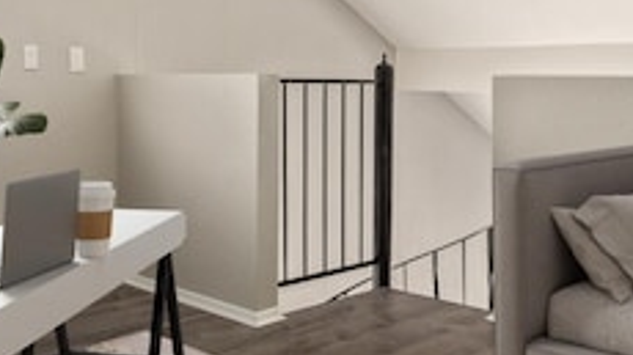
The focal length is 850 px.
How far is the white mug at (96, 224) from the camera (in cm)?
211.3
